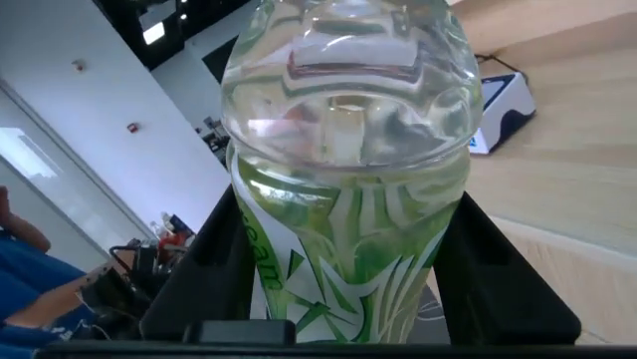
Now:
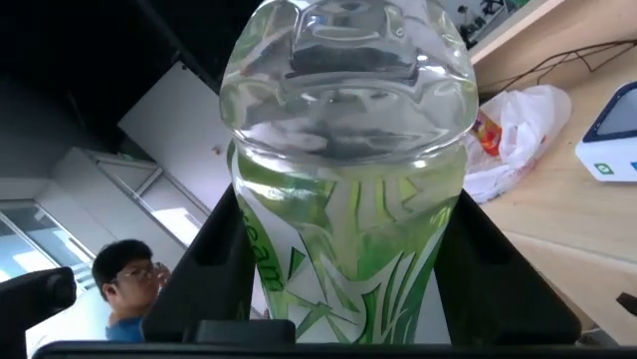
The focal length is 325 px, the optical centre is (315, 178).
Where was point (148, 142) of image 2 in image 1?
out of view
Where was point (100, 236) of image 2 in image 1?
out of view
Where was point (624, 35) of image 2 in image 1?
[480, 51]
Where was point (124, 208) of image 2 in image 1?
out of view
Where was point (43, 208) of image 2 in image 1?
out of view
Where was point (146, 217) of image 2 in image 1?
out of view
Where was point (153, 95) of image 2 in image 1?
out of view
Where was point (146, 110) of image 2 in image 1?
out of view
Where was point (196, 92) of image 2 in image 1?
out of view
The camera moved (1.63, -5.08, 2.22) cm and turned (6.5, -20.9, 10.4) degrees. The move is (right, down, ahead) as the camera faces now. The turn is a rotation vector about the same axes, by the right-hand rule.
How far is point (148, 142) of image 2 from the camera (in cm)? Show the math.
Match in image 1: out of view, so can't triangulate
Depth by eye ≈ 328.6 cm
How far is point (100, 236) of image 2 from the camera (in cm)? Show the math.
Match in image 1: out of view, so can't triangulate
Depth by eye ≈ 205.2 cm
